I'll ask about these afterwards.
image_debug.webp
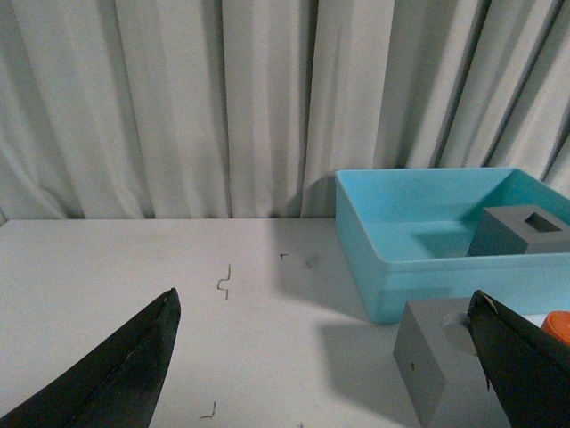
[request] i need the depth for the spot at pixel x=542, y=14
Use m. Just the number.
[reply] 0.446
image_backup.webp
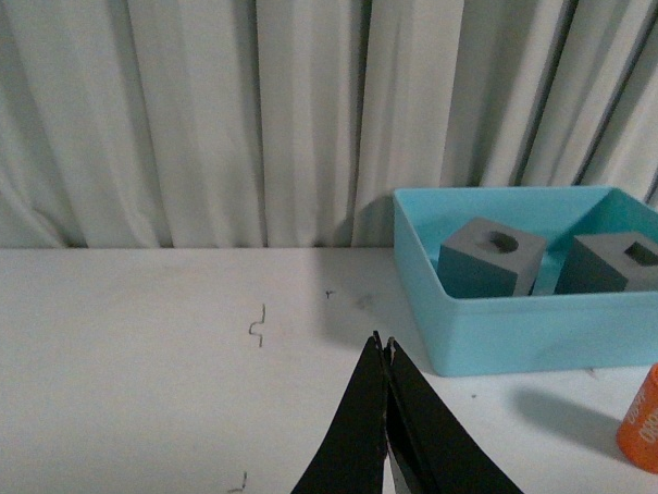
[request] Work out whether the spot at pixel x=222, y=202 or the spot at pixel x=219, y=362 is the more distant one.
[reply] spot at pixel x=222, y=202
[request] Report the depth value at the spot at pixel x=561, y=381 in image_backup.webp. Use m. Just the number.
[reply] 0.425
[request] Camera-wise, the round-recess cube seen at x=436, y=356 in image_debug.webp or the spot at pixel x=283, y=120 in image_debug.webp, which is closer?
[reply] round-recess cube seen at x=436, y=356 in image_debug.webp
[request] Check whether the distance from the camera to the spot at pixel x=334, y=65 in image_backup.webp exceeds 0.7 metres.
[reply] No.
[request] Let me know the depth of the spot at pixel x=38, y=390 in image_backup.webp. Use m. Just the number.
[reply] 0.417
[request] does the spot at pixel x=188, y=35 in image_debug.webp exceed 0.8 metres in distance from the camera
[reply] No.
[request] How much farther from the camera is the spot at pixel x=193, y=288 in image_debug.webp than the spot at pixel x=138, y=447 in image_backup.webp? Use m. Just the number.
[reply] 0.117
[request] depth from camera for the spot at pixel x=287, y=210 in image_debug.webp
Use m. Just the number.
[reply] 0.627
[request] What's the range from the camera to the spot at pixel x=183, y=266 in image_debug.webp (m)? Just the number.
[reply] 0.520
